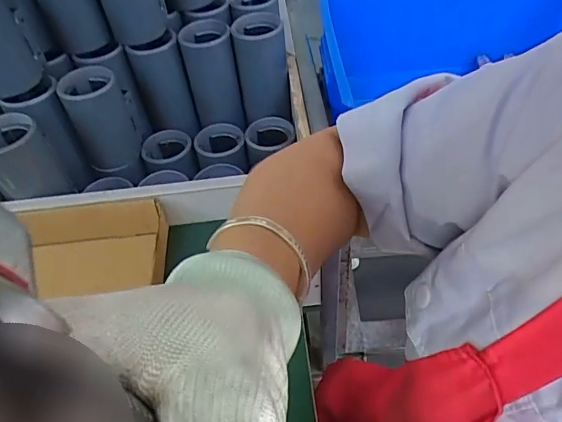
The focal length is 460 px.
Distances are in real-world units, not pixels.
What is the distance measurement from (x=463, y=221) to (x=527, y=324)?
70mm

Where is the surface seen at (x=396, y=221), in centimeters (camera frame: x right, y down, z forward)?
(7.2, 0.7, 28.6)

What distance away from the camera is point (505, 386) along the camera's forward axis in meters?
0.215

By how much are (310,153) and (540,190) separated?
0.479 feet

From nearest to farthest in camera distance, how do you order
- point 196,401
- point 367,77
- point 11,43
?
point 196,401
point 11,43
point 367,77

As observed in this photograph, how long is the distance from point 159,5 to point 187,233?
1.139ft

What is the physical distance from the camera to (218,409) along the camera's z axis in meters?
0.103

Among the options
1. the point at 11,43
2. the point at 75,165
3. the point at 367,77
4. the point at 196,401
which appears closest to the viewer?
the point at 196,401

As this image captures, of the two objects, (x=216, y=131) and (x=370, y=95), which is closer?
(x=216, y=131)

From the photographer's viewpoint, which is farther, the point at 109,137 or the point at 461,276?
the point at 109,137

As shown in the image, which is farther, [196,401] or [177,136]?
[177,136]

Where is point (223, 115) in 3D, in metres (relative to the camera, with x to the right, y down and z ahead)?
(-0.097, -0.160, 0.767)

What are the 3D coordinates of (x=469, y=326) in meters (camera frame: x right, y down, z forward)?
(0.097, 0.060, 0.238)

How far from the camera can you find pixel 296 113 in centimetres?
69.1

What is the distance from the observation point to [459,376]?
23.6cm

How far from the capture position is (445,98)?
0.263 meters

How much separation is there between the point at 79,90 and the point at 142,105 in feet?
0.334

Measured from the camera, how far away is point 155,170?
28.13 inches

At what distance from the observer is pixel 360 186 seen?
0.934ft

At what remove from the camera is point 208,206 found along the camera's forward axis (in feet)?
2.020

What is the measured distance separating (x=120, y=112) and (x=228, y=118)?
0.177 metres

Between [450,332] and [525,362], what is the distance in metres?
0.047

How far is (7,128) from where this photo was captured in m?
0.596
